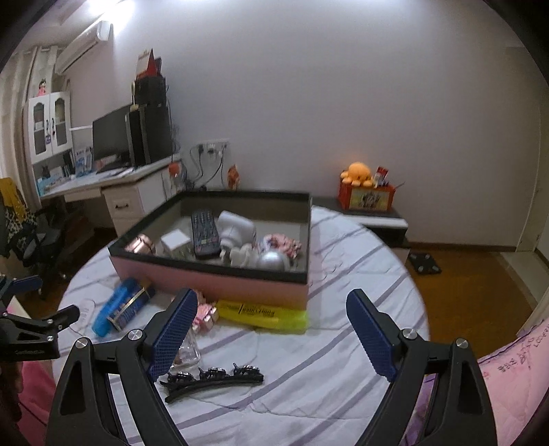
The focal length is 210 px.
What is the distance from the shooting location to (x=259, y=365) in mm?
164

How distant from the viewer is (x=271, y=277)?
20.0 centimetres

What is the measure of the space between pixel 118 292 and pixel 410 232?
5.827 feet

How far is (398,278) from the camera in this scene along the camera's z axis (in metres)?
0.250

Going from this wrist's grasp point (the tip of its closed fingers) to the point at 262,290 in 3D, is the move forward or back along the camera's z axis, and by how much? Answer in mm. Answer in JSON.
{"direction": "forward", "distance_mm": 79}

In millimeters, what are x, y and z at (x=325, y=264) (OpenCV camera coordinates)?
(77, 41, 289)

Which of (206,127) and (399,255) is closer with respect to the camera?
(399,255)

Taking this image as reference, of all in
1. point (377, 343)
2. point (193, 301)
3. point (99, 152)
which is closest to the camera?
point (377, 343)

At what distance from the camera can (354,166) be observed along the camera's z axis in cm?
109.2

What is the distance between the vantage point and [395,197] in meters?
1.305

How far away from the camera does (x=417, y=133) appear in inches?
41.32

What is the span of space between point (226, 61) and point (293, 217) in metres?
1.245

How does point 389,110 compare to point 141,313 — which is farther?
point 389,110

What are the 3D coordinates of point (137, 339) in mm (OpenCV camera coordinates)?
(-52, 41, 63)

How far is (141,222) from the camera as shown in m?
0.310

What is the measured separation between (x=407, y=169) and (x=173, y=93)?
1689 mm

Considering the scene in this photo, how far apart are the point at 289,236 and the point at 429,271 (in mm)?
1419

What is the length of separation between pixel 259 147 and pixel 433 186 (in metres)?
1.307

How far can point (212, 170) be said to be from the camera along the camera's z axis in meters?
1.358

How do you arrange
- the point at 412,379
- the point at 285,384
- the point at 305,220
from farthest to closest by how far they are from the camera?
1. the point at 305,220
2. the point at 285,384
3. the point at 412,379

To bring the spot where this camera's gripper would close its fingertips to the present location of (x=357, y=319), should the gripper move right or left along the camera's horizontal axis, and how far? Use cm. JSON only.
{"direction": "right", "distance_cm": 4.3}

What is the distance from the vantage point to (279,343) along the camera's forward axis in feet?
0.610

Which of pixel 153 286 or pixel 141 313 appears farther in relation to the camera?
pixel 153 286

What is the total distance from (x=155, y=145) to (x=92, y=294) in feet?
3.751

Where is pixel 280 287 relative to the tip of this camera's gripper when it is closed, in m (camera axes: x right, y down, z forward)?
(0.009, 0.015, 0.073)

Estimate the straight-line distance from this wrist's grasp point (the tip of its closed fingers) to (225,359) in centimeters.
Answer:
9.8

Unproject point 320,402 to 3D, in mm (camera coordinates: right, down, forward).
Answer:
(40, 134, 127)
